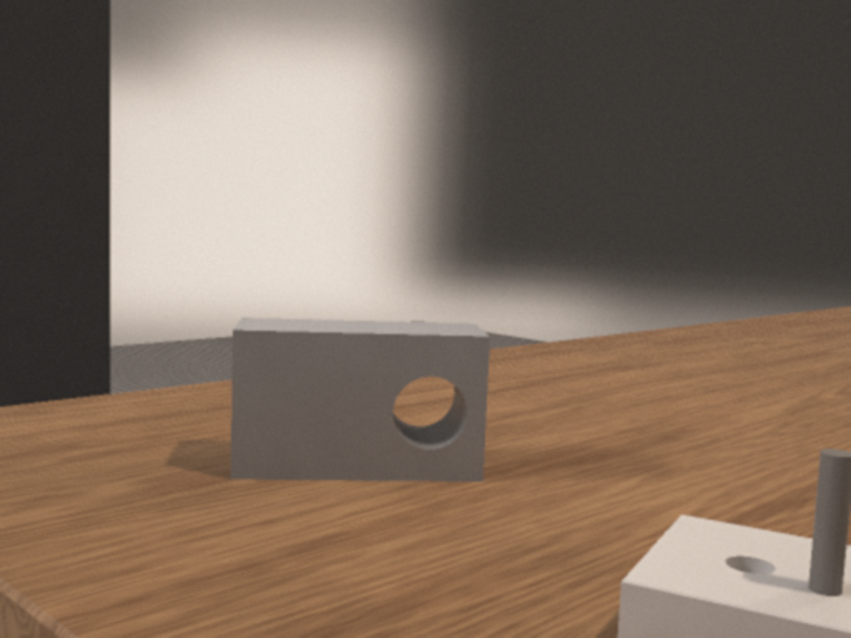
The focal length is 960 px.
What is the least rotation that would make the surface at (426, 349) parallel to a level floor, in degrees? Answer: 90
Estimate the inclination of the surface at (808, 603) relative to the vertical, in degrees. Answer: 90
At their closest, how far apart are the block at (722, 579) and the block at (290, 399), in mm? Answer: 127
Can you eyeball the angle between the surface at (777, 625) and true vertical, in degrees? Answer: 1
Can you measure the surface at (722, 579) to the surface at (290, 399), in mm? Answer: 206
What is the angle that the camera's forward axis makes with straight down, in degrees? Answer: 83
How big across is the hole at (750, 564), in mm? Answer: 13
